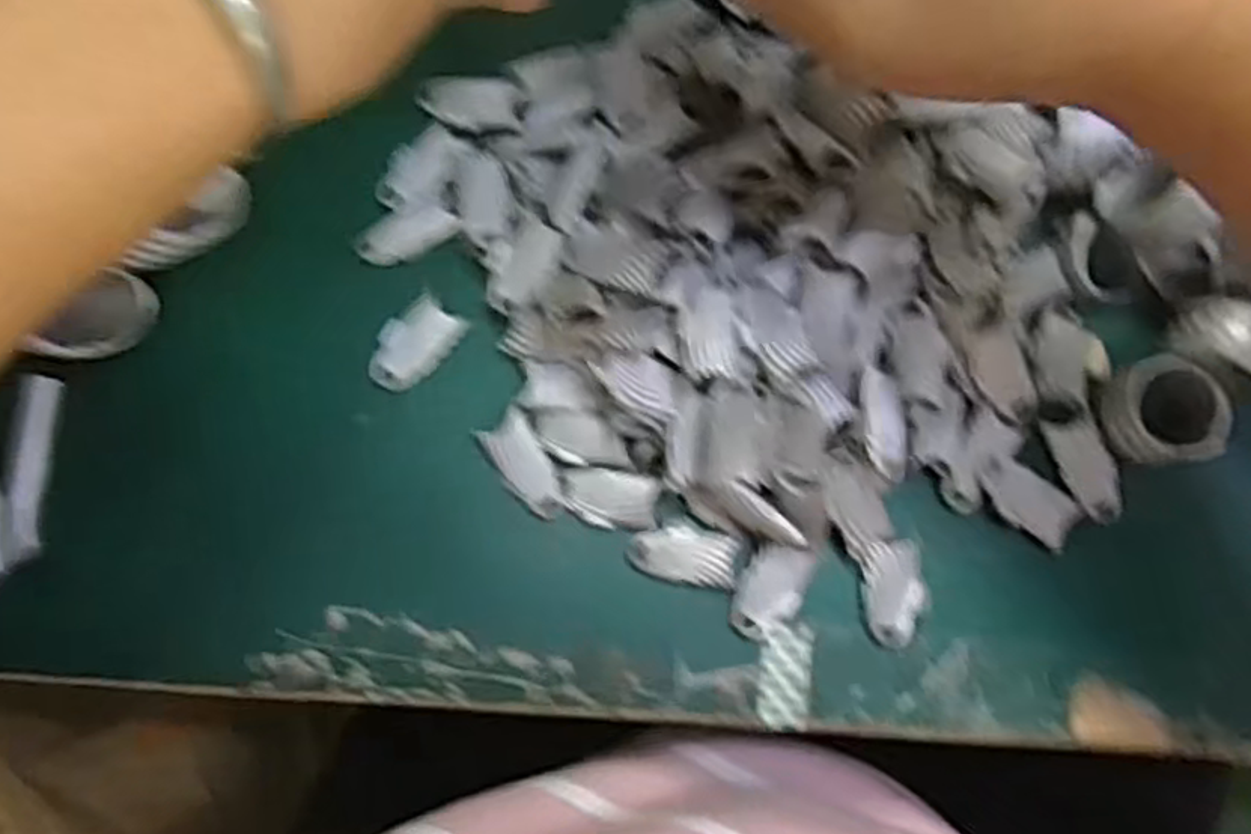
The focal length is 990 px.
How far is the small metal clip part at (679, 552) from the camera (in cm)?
27.9
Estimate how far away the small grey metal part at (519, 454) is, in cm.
28.1
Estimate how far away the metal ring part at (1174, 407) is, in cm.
28.0
